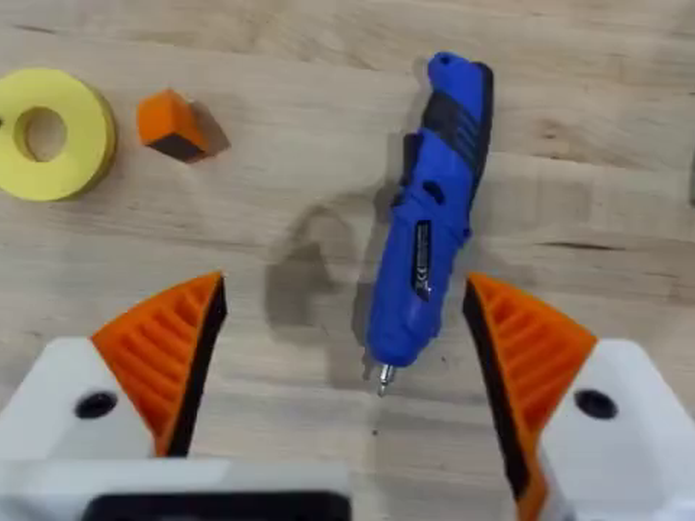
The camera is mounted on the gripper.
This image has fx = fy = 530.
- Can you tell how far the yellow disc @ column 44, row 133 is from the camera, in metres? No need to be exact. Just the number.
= 0.36
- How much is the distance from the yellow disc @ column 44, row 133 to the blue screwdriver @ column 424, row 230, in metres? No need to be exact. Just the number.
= 0.27
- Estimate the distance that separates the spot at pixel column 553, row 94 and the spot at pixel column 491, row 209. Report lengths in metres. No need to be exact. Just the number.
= 0.09
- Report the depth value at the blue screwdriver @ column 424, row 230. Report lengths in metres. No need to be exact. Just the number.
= 0.33
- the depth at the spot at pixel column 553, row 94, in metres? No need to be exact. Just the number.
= 0.37
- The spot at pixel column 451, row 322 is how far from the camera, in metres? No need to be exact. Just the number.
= 0.38
